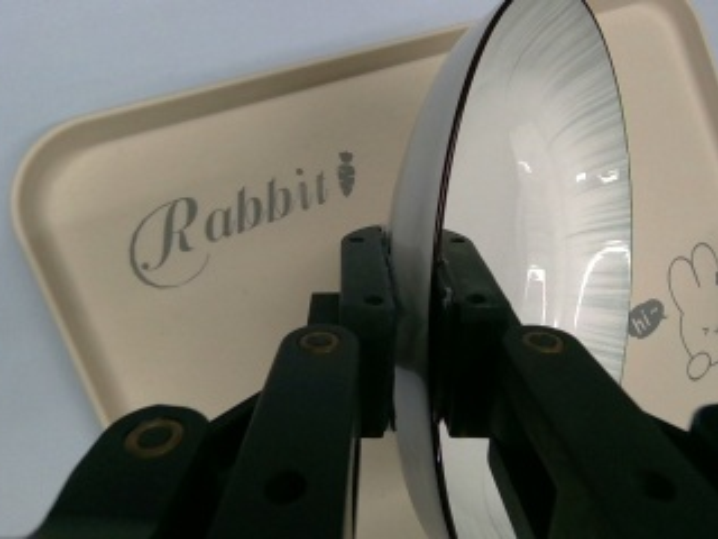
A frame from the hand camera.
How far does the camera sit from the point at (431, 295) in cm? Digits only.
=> 8.8
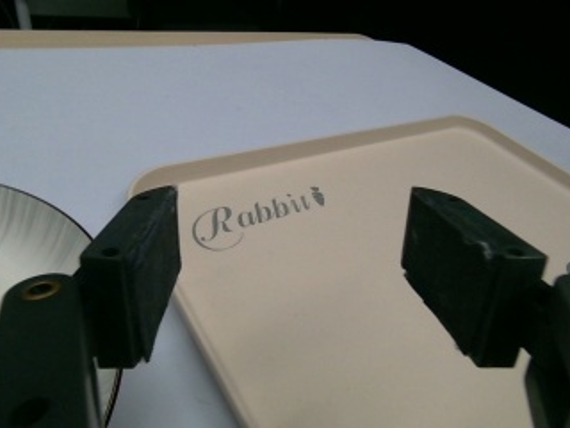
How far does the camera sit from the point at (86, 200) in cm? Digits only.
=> 21.3
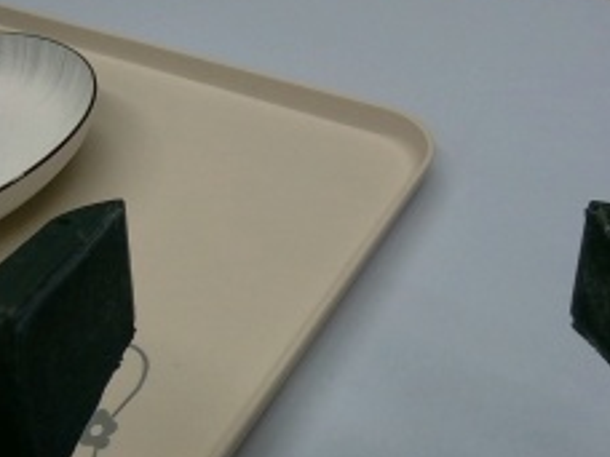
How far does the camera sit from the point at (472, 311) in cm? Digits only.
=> 20.5
